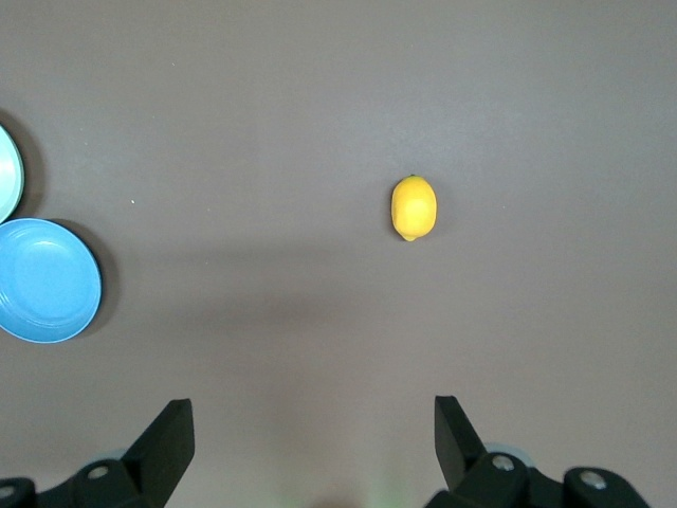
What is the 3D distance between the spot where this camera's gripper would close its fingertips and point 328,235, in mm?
462

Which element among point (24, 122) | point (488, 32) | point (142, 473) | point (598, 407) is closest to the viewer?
point (142, 473)

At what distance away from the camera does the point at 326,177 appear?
601 millimetres

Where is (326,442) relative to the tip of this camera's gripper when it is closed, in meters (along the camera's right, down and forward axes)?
(-0.014, 0.252, 0.514)

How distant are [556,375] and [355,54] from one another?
1.879ft

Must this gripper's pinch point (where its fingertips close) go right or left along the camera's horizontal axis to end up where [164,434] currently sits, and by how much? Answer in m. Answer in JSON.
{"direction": "left", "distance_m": 0.043}

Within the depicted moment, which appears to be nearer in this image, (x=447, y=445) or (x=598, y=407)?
(x=447, y=445)

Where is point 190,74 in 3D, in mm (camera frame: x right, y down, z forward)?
(-215, -260, 583)

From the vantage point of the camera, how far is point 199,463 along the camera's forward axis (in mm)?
696

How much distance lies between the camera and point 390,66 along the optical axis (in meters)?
0.571

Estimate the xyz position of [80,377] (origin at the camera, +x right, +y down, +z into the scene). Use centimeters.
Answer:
(-43.3, 20.2, 67.5)

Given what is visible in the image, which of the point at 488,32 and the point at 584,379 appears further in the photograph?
the point at 584,379

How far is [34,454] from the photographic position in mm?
705

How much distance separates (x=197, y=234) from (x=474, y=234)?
0.418 meters

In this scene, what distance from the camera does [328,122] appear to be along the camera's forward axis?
1.927 ft

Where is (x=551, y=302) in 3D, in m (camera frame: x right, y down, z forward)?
(0.321, 0.071, 0.621)

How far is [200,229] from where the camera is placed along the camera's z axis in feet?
2.042

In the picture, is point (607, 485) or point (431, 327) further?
point (431, 327)

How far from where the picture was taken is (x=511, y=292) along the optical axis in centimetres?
62.1

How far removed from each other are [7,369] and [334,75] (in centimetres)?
71.3

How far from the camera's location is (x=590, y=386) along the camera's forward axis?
0.642m

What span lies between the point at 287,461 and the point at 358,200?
0.453 metres

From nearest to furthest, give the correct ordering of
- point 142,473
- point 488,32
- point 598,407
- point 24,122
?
1. point 142,473
2. point 488,32
3. point 24,122
4. point 598,407

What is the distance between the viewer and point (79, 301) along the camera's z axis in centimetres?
63.4

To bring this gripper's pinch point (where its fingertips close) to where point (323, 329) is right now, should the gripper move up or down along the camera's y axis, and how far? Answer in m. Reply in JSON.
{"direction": "down", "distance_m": 0.056}

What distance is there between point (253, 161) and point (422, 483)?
592 millimetres

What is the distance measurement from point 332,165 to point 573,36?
37.4 centimetres
